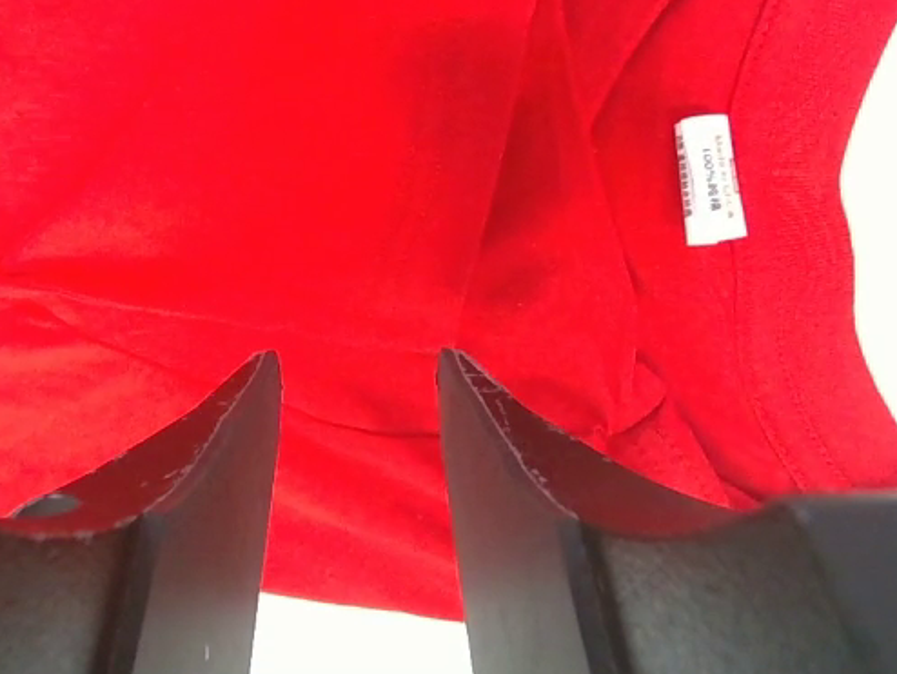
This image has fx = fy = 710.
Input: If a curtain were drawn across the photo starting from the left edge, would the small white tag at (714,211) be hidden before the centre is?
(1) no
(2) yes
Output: 1
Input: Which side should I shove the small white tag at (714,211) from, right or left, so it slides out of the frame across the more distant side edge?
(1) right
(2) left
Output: 1
